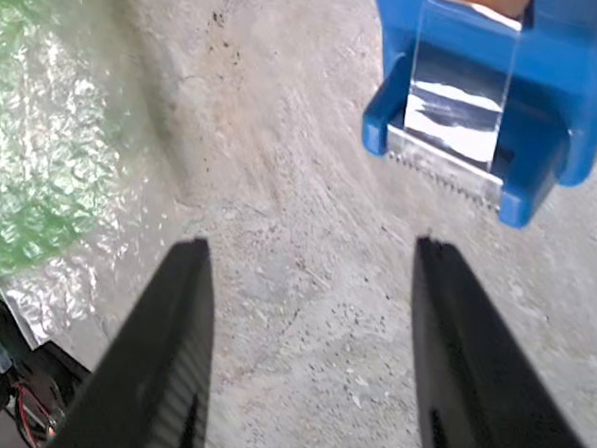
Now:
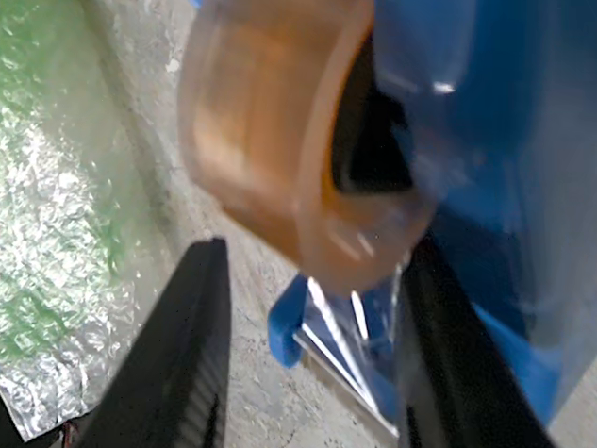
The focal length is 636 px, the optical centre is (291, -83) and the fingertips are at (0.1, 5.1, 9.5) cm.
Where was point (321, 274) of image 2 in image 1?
out of view
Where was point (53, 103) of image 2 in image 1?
[70, 11]
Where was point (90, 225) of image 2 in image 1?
[101, 131]
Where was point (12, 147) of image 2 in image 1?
[29, 56]
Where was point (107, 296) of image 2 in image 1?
[117, 199]
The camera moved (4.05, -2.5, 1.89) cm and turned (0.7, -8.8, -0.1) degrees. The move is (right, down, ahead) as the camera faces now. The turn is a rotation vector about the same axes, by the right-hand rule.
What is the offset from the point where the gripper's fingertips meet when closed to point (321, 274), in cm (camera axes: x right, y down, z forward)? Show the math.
In image 1: out of view, so can't triangulate
Depth by eye ≈ 6.8 cm
Right of the camera ≈ 0.3 cm
Down from the camera ≈ 3.5 cm
Offset = (right, down, depth) - fingertips = (0.3, 3.5, 6.8) - (0.1, 5.1, 9.5) = (0.2, -1.6, -2.7) cm
Is that point where the fingertips would close? no
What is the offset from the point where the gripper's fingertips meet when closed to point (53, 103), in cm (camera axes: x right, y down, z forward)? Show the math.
In image 1: (70, 11)
Lens distortion: small
Without the rotation = (70, 11) rotated by (-0.7, 8.8, 0.1) degrees = (174, 15)
Parallax in x = 174 - 53 = 121 px
Pixels from centre = 174 - 291 = -117 px
Depth = (focal length × move right - pixels from centre × move ahead) / parallax = (636 × 4.05 - (-117) × 1.89) / 121 = (2575.8 - (-221.13)) / 121 = 2796.93 / 121 = 23.1 cm
Right of the camera ≈ -8.7 cm
Down from the camera ≈ 6.3 cm
Offset = (right, down, depth) - fingertips = (-8.7, 6.3, 23.1) - (0.1, 5.1, 9.5) = (-8.8, 1.2, 13.6) cm
Is that point where the fingertips would close? no
